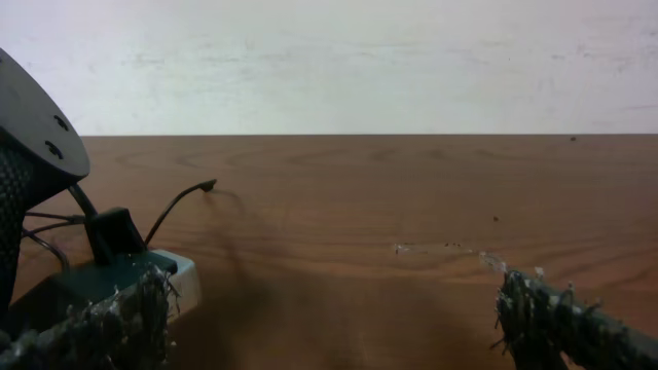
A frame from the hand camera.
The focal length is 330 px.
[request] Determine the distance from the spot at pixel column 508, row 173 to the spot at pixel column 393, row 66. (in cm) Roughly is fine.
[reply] 24 centimeters
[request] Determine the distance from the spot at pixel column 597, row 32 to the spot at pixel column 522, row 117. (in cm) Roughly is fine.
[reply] 15 centimeters
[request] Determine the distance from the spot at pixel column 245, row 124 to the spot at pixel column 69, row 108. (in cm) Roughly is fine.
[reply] 35 centimeters
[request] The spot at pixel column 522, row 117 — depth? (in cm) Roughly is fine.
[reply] About 55 centimeters from the camera.
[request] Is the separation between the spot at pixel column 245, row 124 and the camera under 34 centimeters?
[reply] no
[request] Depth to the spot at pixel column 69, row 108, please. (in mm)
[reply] The camera is 642 millimeters from the spot at pixel column 69, row 108.
